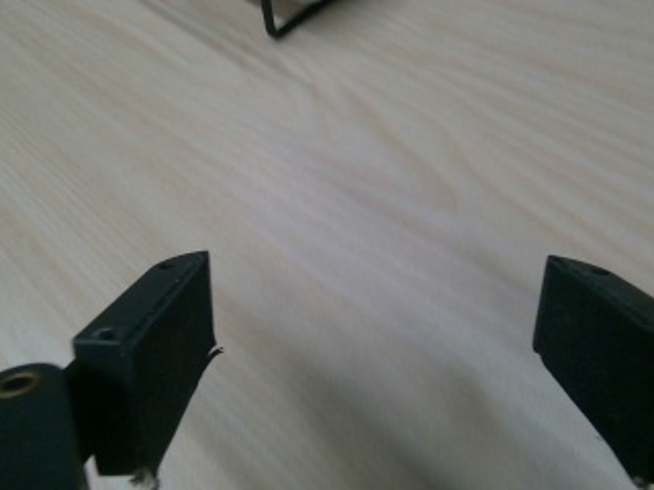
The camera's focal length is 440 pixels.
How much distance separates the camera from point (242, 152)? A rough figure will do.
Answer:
0.17 m
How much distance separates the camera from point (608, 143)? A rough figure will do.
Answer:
0.16 m
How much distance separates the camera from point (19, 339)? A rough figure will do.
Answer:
0.14 m
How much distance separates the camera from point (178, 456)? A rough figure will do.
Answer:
0.12 m
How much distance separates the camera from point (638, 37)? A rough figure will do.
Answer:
0.19 m
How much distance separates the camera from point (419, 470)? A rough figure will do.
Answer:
0.12 m
